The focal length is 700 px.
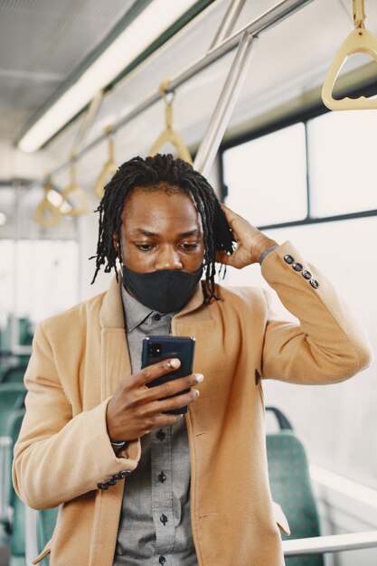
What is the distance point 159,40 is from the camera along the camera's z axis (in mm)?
3730

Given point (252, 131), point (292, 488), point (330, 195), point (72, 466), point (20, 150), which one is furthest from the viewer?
point (20, 150)

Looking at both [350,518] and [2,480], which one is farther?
[2,480]

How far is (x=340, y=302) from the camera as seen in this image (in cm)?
139

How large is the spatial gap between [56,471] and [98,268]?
0.52 meters

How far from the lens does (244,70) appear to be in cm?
190

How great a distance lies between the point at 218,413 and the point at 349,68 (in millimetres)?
1791

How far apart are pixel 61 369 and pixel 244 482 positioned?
423mm

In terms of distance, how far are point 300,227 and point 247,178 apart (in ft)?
2.44

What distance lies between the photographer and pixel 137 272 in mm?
1389

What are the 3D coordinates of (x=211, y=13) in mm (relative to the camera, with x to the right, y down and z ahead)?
(102, -1220, 3156)

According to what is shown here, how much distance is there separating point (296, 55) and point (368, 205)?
27.8 inches

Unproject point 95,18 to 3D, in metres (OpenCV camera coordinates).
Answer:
(-0.48, -1.37, 3.61)

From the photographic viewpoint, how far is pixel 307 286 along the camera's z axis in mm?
1377

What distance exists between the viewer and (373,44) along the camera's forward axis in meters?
1.44

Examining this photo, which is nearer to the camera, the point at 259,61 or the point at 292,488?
the point at 292,488

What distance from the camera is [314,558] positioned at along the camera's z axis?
2.56m

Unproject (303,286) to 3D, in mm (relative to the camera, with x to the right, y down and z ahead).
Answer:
(227, 6, 1381)

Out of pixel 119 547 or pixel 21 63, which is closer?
pixel 119 547

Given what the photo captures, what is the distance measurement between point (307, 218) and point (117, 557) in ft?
6.81

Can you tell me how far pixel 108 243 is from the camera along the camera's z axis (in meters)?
1.56

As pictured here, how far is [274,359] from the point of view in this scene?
146cm

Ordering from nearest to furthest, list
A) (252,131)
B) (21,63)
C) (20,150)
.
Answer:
1. (252,131)
2. (21,63)
3. (20,150)
